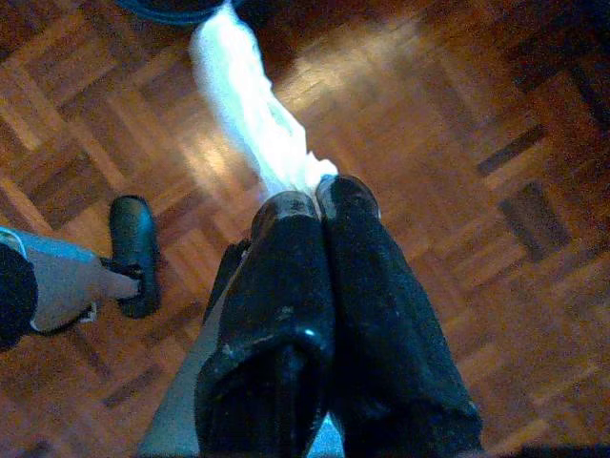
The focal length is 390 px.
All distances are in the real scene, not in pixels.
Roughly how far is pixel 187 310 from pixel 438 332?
2.158 feet

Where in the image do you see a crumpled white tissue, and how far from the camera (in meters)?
(250, 110), 0.110 meters

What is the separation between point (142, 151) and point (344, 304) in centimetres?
64.0

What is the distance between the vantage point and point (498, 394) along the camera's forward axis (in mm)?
710

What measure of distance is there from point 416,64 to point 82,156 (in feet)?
1.850

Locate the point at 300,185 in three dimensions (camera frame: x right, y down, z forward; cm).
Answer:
(-0.1, -1.1, 9.8)

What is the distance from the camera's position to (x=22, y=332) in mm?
290

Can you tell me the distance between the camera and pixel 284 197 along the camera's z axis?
0.081 meters

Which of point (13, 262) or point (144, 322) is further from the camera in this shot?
point (144, 322)

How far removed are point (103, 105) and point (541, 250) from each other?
30.90 inches

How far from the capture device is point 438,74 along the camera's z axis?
0.626 m

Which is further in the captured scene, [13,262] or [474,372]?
[474,372]

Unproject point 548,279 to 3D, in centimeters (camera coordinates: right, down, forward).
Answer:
(44.2, 9.2, 68.7)

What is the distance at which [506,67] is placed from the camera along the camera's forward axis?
0.630 m

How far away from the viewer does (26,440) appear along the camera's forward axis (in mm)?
684

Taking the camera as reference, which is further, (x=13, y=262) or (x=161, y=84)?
(x=161, y=84)

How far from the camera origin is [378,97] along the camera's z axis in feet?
2.054

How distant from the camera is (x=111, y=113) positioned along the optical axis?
61.2cm
